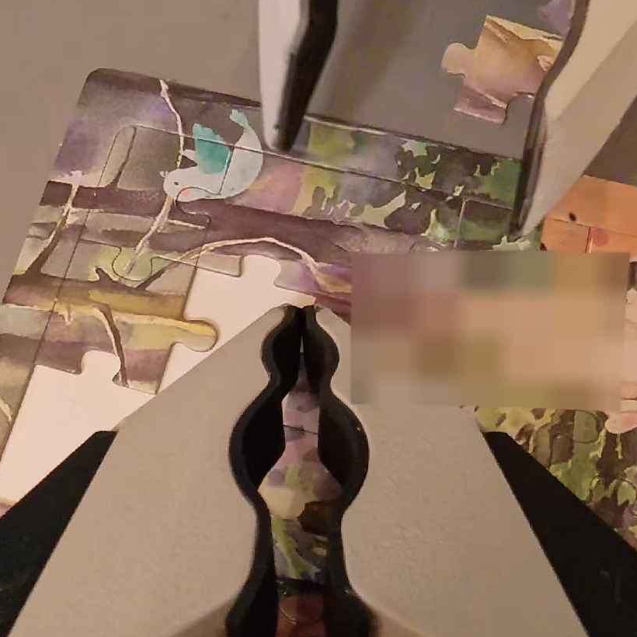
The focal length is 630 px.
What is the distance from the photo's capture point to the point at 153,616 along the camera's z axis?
0.216 ft

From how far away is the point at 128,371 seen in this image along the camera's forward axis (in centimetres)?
15.2

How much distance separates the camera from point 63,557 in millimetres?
73

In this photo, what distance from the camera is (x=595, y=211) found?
0.542 feet

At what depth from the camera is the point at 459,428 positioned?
0.318 ft

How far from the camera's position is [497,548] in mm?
75

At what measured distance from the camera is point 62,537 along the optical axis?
7.6 centimetres

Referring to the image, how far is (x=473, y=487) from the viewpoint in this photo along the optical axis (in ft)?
0.279
